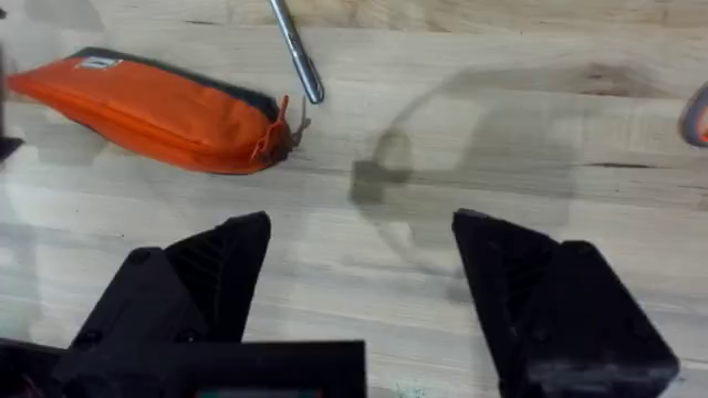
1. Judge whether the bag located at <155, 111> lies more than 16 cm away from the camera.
Yes.
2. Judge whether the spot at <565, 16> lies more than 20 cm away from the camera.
Yes.
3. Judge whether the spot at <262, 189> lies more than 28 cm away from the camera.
Yes.
